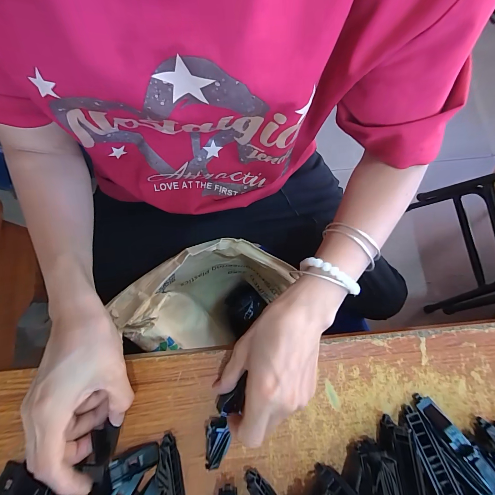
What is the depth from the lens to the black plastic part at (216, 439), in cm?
23.9
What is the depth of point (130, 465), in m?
0.229
